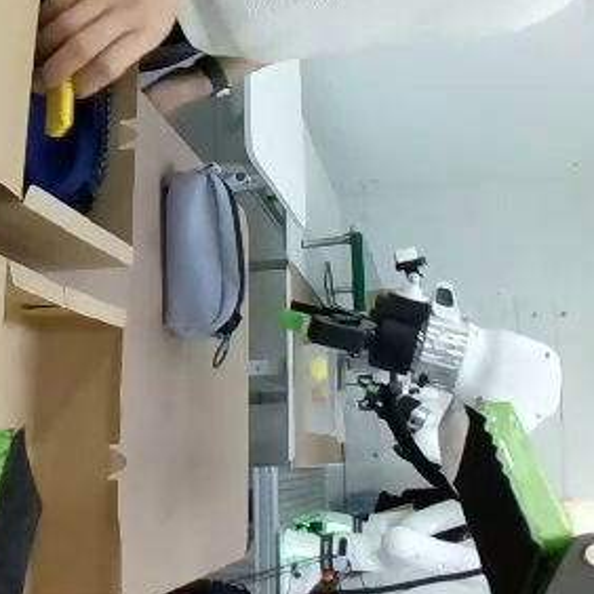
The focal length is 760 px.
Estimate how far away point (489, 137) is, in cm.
364.2
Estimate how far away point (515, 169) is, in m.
3.868
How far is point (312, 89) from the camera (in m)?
3.420
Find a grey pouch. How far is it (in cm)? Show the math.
Location: (205, 247)
Opposite edges: (204, 167), (204, 338)
Size in the image = 338 − 167 = 171 px
True size ≈ 21.9 cm
Distance from the camera = focal length × true size ÷ size in the image = 760 × 21.9 ÷ 171 = 97.3 cm
